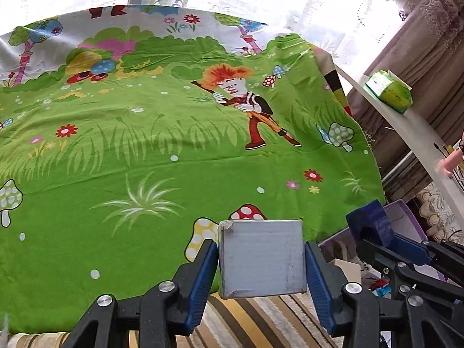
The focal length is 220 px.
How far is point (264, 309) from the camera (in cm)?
15.5
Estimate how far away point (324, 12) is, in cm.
55.7
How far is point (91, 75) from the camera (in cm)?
31.3
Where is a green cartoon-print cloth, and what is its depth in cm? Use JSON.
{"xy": [129, 129], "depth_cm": 27.5}
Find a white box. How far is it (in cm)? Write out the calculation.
Position in the image: (261, 255)
Opposite edges: (219, 260), (304, 255)
Apparent span = sqrt((304 - 219)^2 + (260 - 255)^2) = 85 px
Actual span ≈ 4.1 cm
Depth = focal length * actual span / apparent span = 220 * 4.1 / 85 = 10.6 cm
